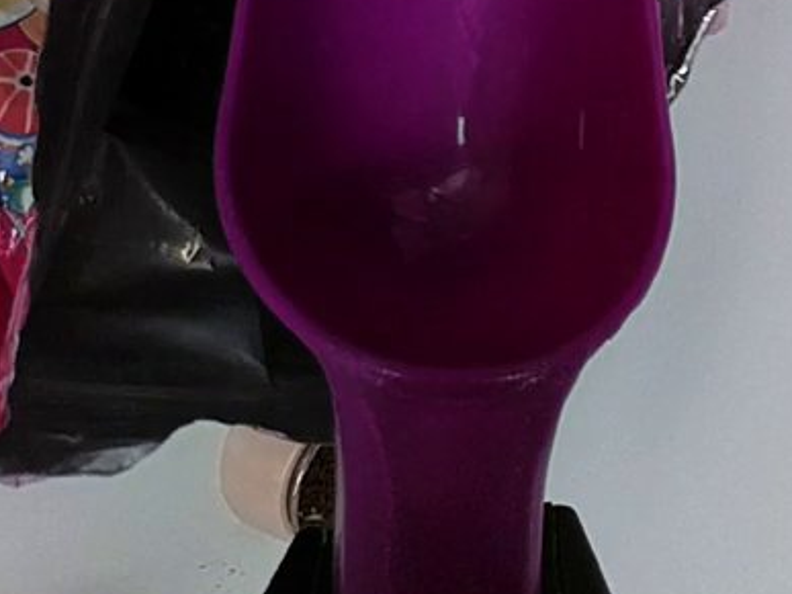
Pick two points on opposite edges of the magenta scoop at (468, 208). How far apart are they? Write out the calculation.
True size ≈ 5.3 cm
Edges: (222, 208), (672, 208)
Size in pixels = 672 - 222 = 450 px
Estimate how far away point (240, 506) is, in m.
0.468
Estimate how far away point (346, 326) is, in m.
0.074
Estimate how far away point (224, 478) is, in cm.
46.5
